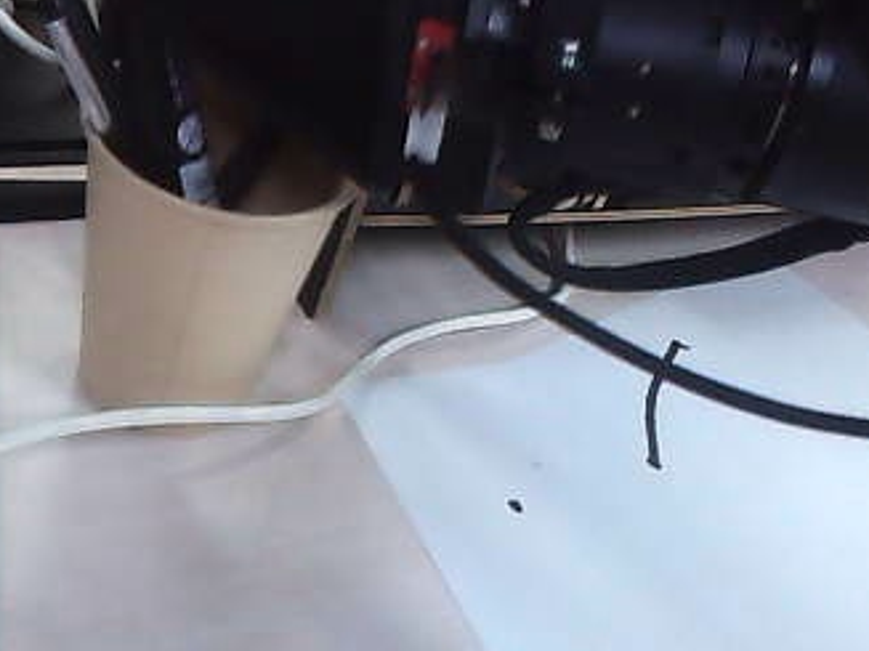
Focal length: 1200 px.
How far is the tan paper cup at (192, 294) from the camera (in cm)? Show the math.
Physical span ≈ 5.9 cm
Opposite edges: (83, 269), (290, 318)
Apparent span = √((290 - 83)² + (318 - 269)²) = 213 px
Distance from the camera = focal length · physical span / apparent span = 1200 · 5.9 / 213 = 33.2 cm
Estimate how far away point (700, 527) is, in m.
0.40
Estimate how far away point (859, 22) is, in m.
0.24
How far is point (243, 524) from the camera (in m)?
0.35
